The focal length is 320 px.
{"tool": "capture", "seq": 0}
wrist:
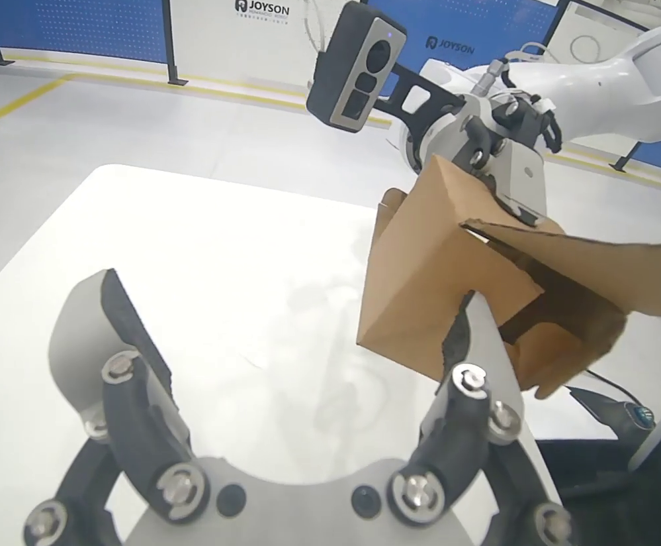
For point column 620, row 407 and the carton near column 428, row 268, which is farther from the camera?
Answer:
Point column 620, row 407.
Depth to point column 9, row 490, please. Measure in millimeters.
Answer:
189 millimetres.
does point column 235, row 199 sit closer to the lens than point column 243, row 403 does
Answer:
No.
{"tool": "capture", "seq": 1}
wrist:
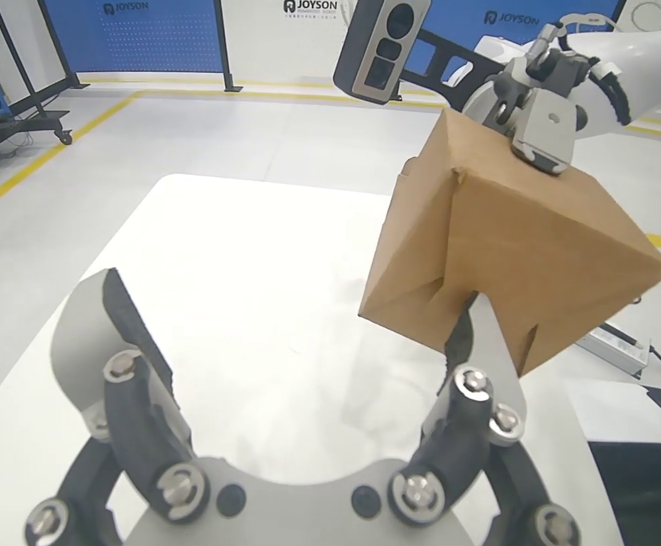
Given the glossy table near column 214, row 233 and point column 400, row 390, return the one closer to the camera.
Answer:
Point column 400, row 390.
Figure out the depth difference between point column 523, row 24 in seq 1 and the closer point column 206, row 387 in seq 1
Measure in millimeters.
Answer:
2036 millimetres.
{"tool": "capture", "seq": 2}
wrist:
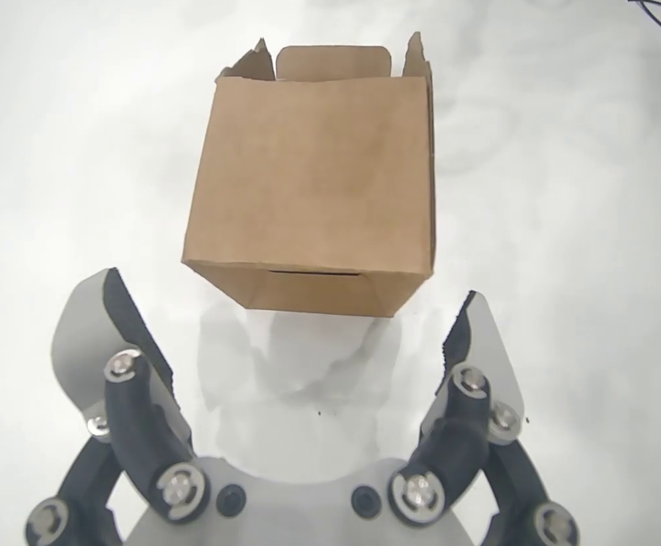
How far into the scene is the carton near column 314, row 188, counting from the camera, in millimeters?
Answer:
105 millimetres.
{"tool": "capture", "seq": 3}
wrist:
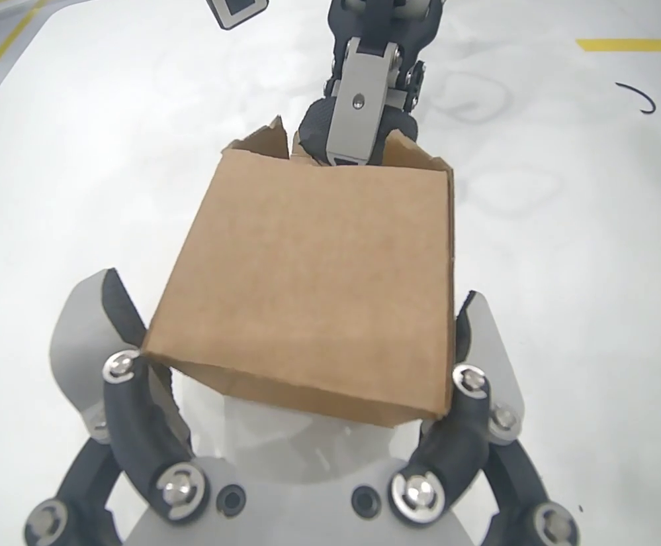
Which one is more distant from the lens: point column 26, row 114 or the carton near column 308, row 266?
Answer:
Point column 26, row 114.
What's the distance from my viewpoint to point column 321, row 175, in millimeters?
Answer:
109 millimetres.
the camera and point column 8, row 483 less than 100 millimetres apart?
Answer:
No.
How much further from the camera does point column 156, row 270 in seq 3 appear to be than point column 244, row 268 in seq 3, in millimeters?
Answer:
87 millimetres.
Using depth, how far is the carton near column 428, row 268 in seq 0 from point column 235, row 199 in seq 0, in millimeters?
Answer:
446 millimetres.
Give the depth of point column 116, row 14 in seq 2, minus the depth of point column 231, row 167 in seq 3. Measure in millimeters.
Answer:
145 millimetres.
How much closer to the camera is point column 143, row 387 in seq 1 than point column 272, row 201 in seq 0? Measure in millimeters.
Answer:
468 millimetres.
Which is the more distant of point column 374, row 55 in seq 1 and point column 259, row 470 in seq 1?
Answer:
Point column 259, row 470 in seq 1.
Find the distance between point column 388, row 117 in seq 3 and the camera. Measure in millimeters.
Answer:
156 millimetres.
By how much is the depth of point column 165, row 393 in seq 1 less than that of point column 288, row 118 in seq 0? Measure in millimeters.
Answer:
2452 millimetres.
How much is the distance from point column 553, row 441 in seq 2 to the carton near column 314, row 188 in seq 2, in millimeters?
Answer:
160 millimetres.
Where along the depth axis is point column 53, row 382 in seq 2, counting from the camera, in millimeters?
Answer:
162 millimetres.
